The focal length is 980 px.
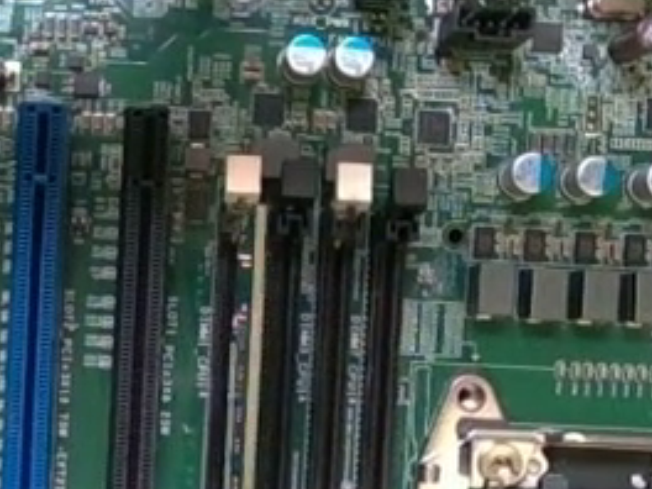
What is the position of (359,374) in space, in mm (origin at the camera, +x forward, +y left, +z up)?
(198, -6, -26)

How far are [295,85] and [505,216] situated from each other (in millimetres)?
50

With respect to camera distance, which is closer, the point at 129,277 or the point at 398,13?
the point at 129,277

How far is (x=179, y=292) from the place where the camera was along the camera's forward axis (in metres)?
0.194

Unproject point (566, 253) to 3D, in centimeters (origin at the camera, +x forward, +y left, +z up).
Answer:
(20.9, -4.8, -0.2)

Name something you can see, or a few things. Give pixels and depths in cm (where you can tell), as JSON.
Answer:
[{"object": "ram", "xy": [248, 482]}, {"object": "white end clip", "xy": [240, 179], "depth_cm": 17.9}]

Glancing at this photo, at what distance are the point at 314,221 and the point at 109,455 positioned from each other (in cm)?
6.2

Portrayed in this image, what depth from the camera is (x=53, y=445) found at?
7.34 inches

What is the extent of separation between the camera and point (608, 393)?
0.208 meters

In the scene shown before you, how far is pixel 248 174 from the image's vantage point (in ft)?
0.590

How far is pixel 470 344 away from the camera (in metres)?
0.204

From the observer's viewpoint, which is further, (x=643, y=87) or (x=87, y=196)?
(x=643, y=87)

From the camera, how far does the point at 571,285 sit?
20.5cm

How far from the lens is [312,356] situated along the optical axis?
0.645 feet

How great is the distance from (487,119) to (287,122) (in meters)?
0.040

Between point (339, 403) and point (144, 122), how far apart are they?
0.067 metres

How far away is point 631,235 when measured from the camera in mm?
211
